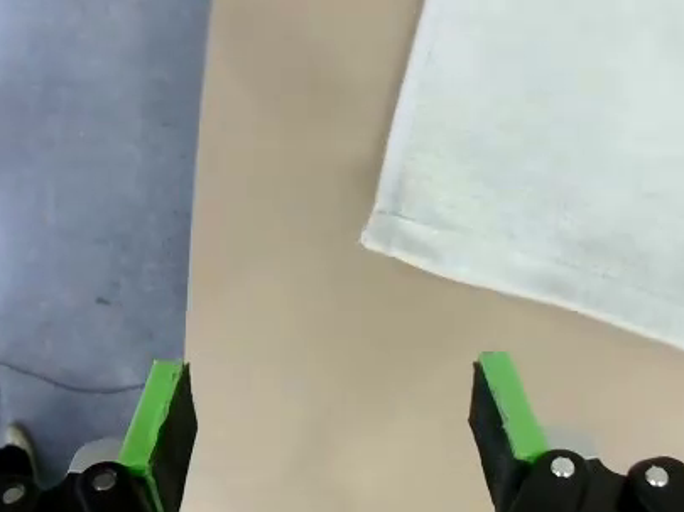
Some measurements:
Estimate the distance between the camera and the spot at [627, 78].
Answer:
235 mm
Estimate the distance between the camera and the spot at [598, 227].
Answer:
258 mm
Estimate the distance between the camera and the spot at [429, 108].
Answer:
262 mm
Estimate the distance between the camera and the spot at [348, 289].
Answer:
300 mm
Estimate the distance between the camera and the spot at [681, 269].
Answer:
253 mm
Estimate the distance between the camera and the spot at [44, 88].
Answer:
1335 mm
